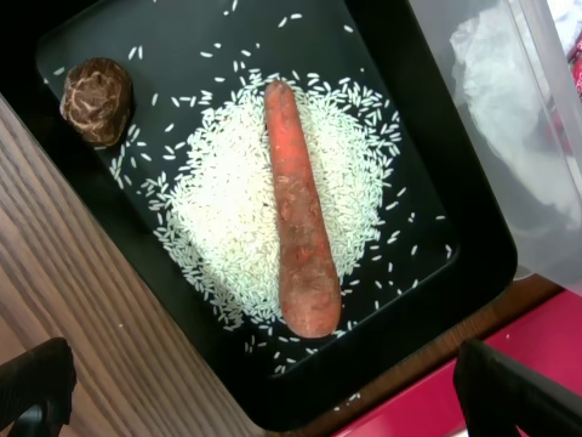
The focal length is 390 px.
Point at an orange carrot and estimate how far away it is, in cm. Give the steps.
Position in the image: (311, 304)
Endpoints: (294, 101), (313, 337)
Size in the image = √((313 − 294)² + (337 − 101)²) = 237 px
Physical size ≈ 13.2 cm
Depth = focal length × physical size / size in the image = 390 × 13.2 / 237 = 21.7 cm
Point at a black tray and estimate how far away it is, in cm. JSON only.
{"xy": [22, 50], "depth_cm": 19.7}
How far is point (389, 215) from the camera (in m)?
0.256
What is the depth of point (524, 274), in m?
0.281
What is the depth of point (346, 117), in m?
0.237
